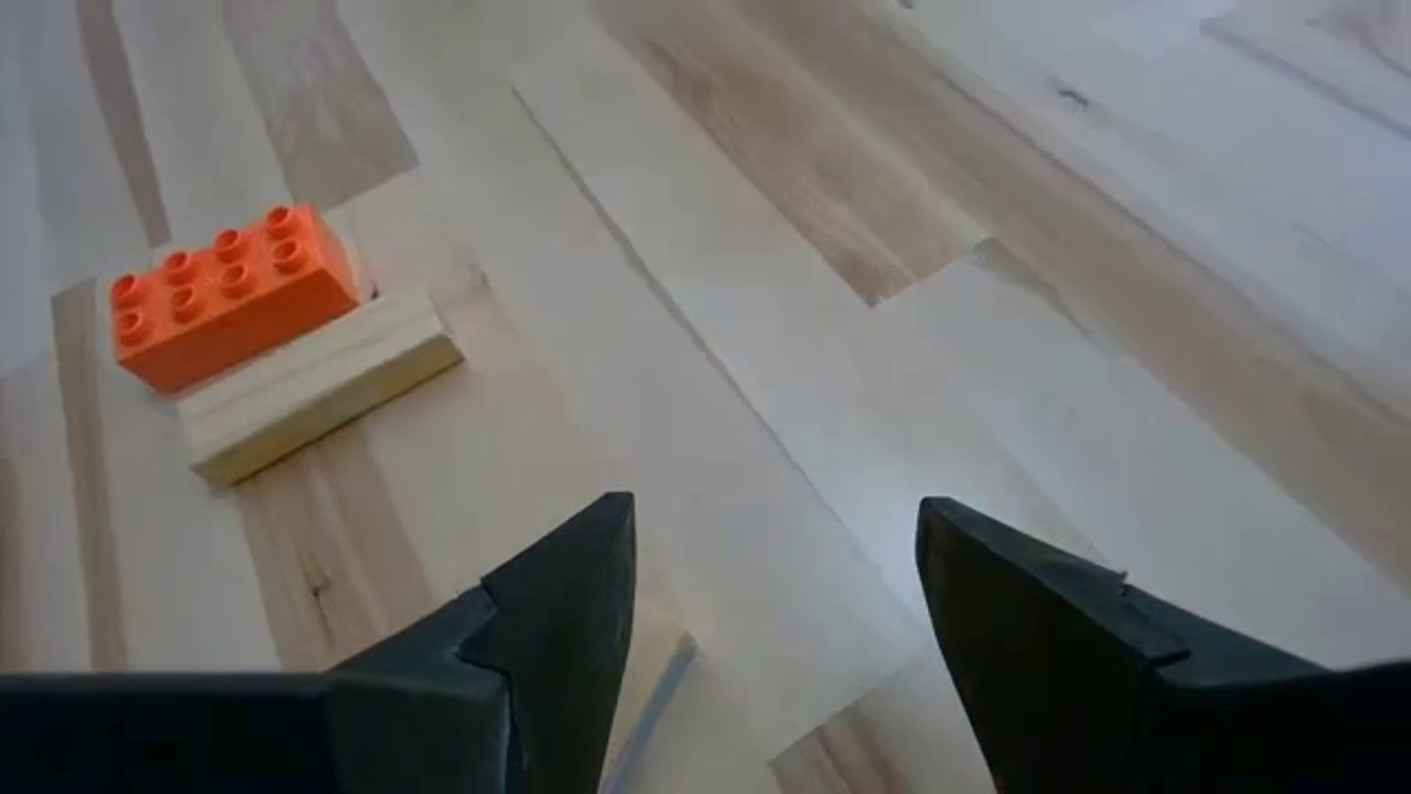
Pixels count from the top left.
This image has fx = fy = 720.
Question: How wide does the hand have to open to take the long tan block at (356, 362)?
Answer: 27 millimetres

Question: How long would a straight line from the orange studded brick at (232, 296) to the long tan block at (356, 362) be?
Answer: 49 millimetres

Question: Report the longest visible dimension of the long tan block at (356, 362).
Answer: 74 millimetres

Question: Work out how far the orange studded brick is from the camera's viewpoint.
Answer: 207 millimetres

